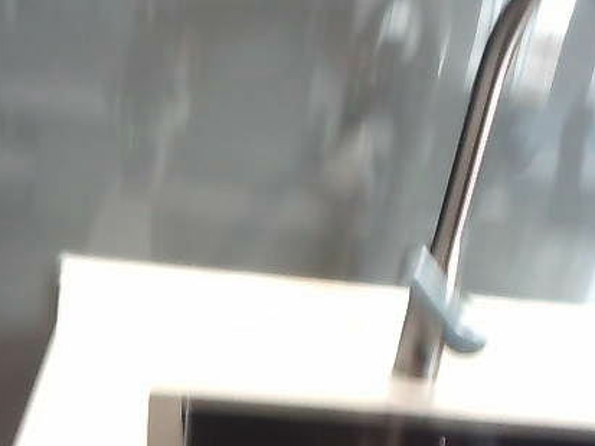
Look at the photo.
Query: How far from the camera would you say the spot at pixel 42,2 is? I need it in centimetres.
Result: Depth: 55.9 cm.
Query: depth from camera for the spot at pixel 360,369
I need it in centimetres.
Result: I'd say 61.6 cm.
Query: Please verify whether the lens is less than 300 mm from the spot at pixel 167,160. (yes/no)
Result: no
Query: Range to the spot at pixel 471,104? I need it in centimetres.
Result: It's about 57.5 cm away.
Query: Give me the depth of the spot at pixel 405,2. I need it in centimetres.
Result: Around 62.0 cm.
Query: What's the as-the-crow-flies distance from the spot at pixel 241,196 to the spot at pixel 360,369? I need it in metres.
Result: Close to 0.200 m.
